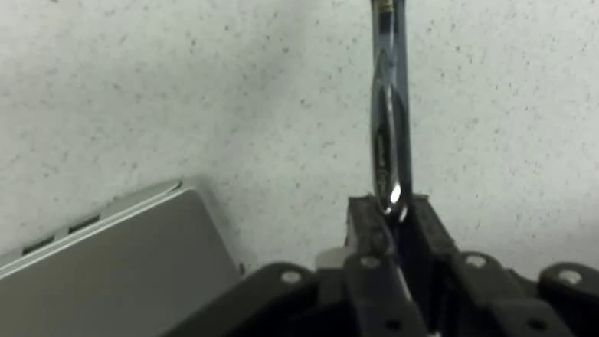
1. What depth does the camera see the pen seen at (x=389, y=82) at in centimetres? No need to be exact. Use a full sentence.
The distance from the camera to the pen seen at (x=389, y=82) is 16cm.
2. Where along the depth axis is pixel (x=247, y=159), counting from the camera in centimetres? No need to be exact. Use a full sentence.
From where the picture was taken, pixel (x=247, y=159) is about 25cm away.
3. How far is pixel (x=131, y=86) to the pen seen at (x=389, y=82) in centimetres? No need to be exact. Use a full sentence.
In the real scene, pixel (x=131, y=86) and the pen seen at (x=389, y=82) are separated by 11cm, point to point.
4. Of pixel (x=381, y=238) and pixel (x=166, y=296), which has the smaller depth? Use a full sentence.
The nearer to the camera, of pixel (x=381, y=238) and pixel (x=166, y=296), is pixel (x=381, y=238).
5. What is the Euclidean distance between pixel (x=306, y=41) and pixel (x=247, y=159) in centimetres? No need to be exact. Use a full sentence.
The real-world distance between pixel (x=306, y=41) and pixel (x=247, y=159) is approximately 6cm.
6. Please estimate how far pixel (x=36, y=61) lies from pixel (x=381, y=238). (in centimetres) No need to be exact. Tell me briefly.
Straight-line distance, pixel (x=36, y=61) to pixel (x=381, y=238): 15cm.
